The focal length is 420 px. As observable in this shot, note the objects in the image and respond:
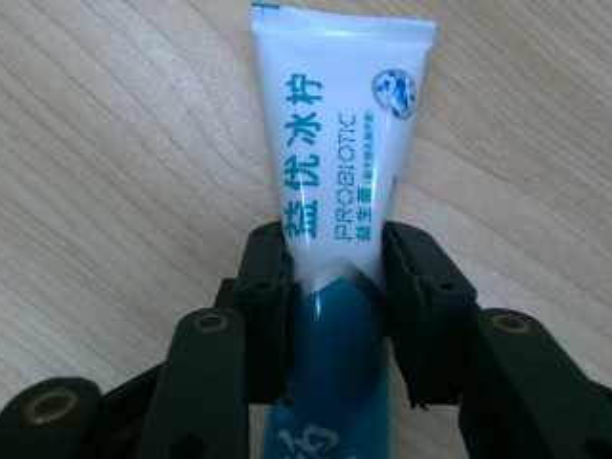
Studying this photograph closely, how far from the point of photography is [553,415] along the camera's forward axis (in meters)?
0.050

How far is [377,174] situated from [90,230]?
7.8 centimetres

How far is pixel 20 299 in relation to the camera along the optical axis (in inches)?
4.34

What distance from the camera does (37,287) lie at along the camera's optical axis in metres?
0.111

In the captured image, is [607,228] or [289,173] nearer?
[289,173]

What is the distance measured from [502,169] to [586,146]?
0.081ft

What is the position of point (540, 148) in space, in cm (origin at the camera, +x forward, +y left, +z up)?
(11.5, -6.5, 2.2)

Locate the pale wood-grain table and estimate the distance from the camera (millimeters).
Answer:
(41, 192), 112 millimeters

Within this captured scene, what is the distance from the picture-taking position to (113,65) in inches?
4.48

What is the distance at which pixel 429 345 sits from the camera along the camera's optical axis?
71 mm

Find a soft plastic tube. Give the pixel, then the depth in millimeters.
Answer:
[341, 144], 86 millimeters

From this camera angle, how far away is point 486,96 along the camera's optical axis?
0.115 meters

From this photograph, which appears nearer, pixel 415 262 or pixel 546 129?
pixel 415 262

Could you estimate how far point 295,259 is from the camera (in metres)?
0.086

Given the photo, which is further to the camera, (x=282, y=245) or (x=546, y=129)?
(x=546, y=129)

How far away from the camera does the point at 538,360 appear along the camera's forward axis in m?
0.060

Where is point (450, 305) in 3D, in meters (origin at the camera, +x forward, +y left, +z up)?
(0.070, -0.024, -0.013)

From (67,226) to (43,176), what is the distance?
15mm

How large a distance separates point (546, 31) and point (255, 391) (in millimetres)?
121
